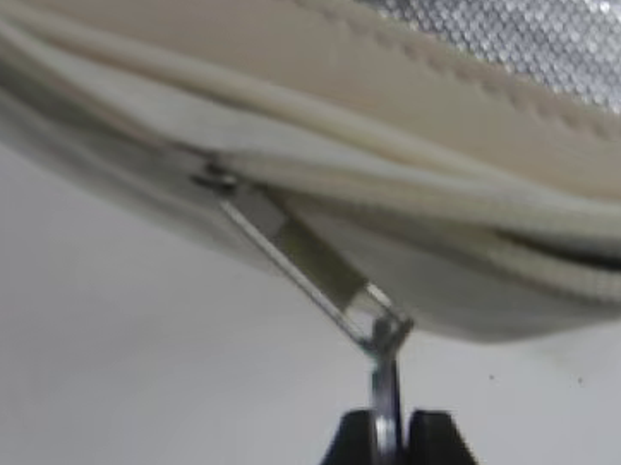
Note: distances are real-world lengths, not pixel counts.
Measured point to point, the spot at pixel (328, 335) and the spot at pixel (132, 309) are 0.055 metres apart.
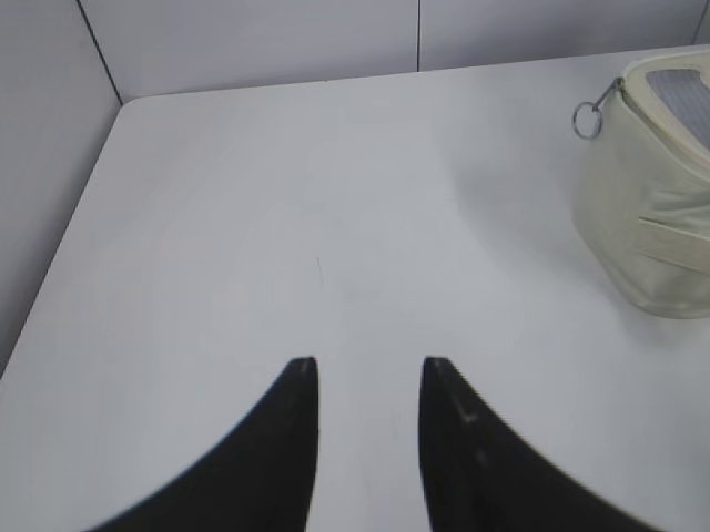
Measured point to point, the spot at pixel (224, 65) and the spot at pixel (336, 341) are 0.437 metres apart.
